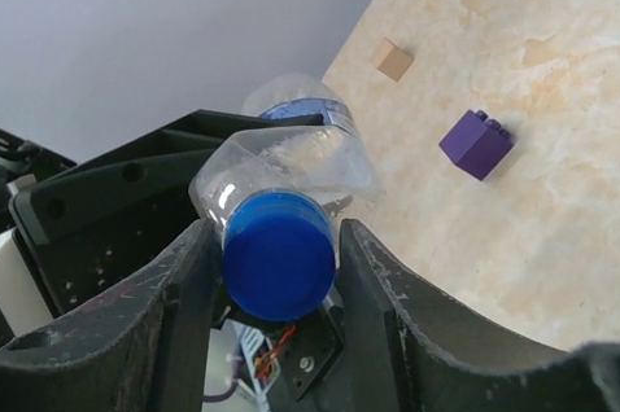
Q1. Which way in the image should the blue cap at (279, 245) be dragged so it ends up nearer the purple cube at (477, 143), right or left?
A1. right

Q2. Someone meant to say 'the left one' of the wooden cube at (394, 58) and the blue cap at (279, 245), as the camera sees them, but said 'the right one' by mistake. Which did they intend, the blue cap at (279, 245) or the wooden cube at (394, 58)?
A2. the blue cap

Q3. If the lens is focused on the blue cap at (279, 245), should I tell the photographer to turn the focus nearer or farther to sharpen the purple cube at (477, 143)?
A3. farther

